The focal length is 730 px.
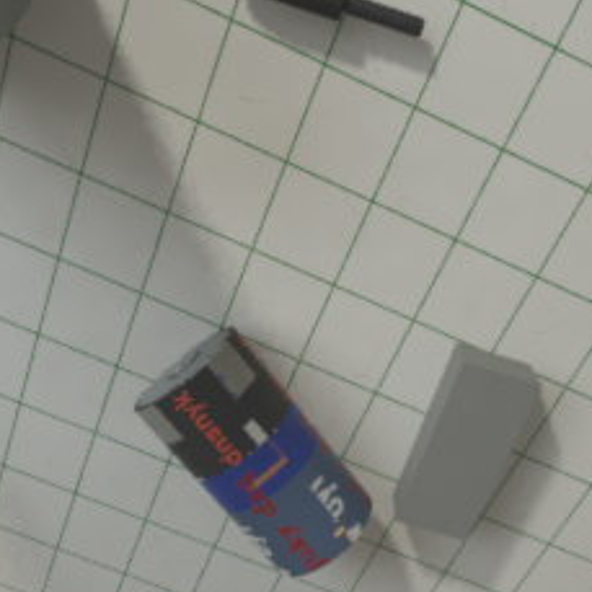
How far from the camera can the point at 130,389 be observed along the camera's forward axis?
0.207m

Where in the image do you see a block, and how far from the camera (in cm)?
(464, 440), 18.8 cm

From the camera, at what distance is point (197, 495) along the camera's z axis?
8.47 inches

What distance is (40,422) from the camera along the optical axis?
0.696ft

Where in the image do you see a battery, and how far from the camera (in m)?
[257, 453], 0.174 m

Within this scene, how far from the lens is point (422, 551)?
0.215 meters

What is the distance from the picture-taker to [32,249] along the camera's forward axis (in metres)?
0.198

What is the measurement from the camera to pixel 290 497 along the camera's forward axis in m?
0.177

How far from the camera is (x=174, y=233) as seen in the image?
0.636 feet

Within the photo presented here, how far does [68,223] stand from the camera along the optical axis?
195 millimetres
